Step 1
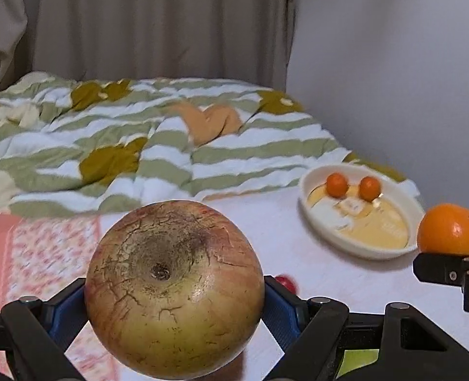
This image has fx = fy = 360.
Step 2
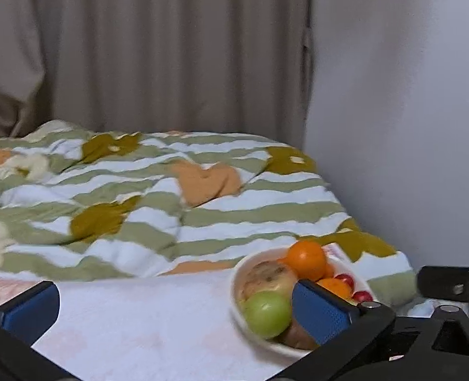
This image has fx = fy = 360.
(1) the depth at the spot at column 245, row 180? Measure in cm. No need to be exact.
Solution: 113 centimetres
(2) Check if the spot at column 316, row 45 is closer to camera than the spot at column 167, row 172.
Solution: no
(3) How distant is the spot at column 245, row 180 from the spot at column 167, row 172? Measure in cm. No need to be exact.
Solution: 24 centimetres
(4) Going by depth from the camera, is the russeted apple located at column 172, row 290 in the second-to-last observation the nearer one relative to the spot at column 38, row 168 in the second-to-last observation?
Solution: yes
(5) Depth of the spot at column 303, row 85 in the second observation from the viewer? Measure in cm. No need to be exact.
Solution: 148 centimetres
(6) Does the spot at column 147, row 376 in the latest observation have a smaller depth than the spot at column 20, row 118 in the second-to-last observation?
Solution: yes
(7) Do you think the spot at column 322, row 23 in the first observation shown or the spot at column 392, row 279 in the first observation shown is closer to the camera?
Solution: the spot at column 392, row 279 in the first observation shown
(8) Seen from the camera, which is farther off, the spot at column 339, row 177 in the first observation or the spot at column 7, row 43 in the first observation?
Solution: the spot at column 7, row 43 in the first observation
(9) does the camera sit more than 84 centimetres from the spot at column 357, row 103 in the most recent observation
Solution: yes
